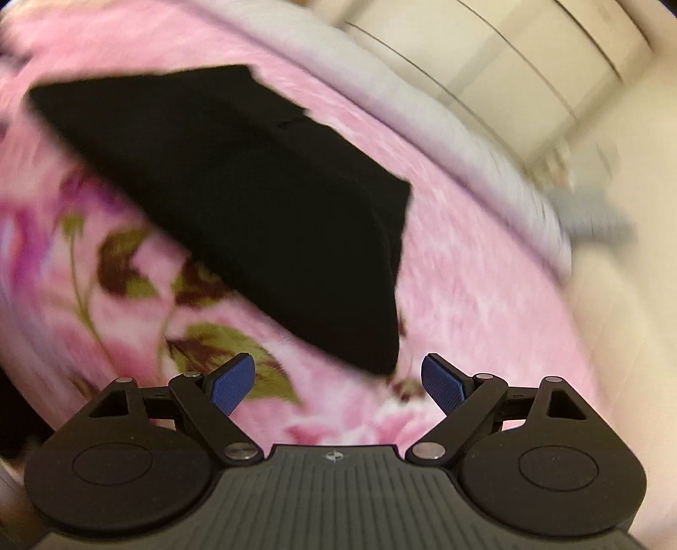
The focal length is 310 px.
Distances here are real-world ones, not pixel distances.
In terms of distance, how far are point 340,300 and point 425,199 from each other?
1.494 feet

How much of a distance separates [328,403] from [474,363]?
0.680ft

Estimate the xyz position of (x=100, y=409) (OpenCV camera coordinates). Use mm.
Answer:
(-67, 34, 66)

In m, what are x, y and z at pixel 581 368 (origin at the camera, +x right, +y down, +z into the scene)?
(0.643, 0.212, 0.626)

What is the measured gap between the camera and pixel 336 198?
1.050 ft

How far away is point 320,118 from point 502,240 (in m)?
0.611

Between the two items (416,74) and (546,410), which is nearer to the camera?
(546,410)

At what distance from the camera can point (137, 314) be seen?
147 millimetres

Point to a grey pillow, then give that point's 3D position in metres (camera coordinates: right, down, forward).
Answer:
(593, 216), at (1.022, -0.286, 0.926)

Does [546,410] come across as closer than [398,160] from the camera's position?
Yes

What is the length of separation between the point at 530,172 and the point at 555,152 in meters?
0.271

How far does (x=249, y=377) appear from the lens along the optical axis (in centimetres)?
12.5

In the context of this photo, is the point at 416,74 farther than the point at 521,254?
Yes

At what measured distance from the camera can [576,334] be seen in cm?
78.8

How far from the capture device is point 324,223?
27.8 cm

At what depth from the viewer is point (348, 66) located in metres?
0.763

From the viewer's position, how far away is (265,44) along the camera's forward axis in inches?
28.50

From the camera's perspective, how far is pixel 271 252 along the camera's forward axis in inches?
8.35
